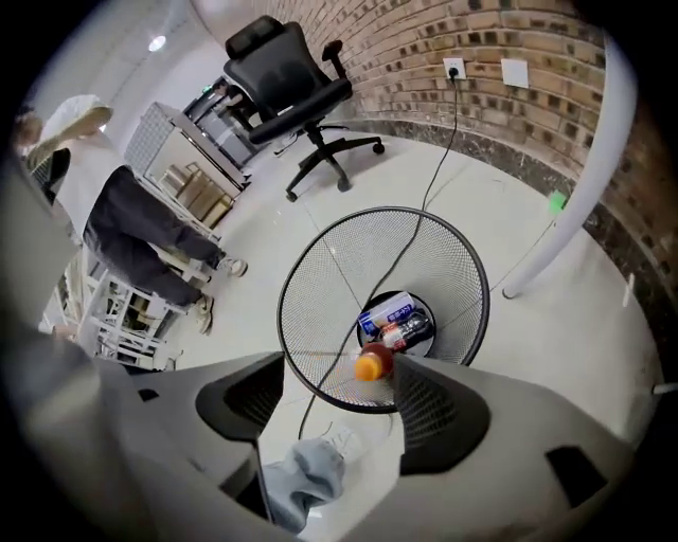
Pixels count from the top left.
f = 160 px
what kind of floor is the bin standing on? It's on a pale, shiny tiled floor.
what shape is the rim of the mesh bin Round, like a circle
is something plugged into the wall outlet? Yes, a black cable is plugged into it.
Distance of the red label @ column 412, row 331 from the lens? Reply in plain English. That's 32.0 cm.
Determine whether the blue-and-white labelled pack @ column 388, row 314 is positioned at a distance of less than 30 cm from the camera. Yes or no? no
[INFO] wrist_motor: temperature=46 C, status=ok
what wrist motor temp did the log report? The log reported a wrist motor temperature of 46 C.
